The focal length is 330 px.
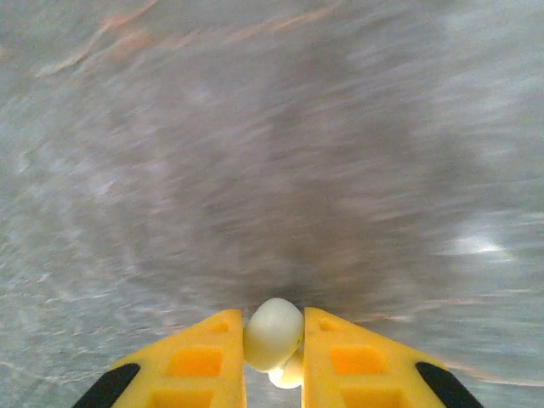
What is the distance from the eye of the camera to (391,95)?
0.221 ft

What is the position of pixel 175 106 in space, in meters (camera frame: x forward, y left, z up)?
(0.079, 0.024, 0.023)

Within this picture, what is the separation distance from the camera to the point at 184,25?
0.071 m

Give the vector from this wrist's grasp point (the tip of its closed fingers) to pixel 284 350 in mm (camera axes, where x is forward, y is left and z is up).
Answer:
(-12, -2, -1)

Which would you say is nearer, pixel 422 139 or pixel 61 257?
pixel 422 139

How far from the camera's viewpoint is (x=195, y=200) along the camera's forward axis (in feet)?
0.289

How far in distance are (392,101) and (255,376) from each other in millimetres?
95

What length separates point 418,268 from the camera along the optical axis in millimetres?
81

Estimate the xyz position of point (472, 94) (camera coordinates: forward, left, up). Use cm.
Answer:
(6.4, -3.8, 2.1)

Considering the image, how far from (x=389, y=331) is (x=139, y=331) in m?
0.083

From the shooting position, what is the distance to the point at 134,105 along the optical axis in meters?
0.081

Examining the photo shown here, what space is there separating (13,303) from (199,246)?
89 millimetres

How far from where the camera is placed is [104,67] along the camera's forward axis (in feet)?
0.260

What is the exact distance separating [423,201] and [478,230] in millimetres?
14

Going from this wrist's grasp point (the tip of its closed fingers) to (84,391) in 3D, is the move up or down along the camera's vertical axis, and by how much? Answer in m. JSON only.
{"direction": "down", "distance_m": 0.045}

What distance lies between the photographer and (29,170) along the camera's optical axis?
9.7 cm

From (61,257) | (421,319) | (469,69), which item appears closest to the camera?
(469,69)

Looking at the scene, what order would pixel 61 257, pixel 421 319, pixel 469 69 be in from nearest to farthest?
pixel 469 69 → pixel 421 319 → pixel 61 257

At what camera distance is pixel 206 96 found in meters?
0.076

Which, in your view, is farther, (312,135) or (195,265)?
(195,265)

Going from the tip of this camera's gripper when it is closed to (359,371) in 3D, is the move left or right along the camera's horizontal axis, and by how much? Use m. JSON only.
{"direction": "right", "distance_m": 0.018}

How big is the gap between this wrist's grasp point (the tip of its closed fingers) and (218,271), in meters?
0.023

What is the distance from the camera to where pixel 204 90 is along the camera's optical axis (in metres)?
0.076

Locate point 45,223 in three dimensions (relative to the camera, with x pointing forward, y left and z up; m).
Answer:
(0.105, 0.073, -0.007)

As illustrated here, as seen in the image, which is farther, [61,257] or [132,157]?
[61,257]

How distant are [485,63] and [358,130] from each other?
1.02 inches

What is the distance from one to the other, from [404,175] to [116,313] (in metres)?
0.103
